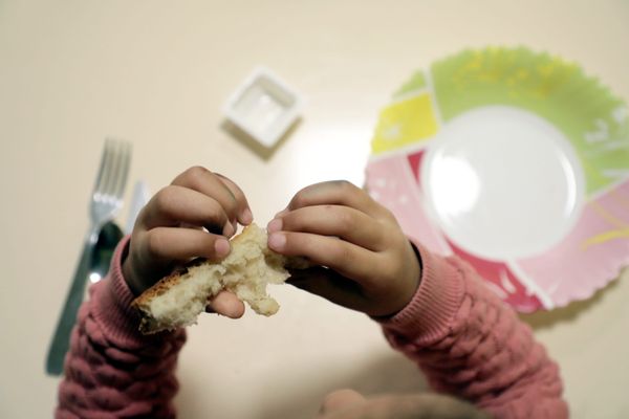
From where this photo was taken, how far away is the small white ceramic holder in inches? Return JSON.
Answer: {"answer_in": 25.3}
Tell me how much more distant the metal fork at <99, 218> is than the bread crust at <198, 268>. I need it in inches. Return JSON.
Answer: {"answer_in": 7.4}
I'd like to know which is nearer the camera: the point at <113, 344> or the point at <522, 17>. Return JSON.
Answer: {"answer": "point at <113, 344>"}
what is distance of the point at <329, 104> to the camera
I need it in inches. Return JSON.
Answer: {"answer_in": 25.5}
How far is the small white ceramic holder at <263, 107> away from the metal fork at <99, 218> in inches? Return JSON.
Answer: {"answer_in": 6.4}
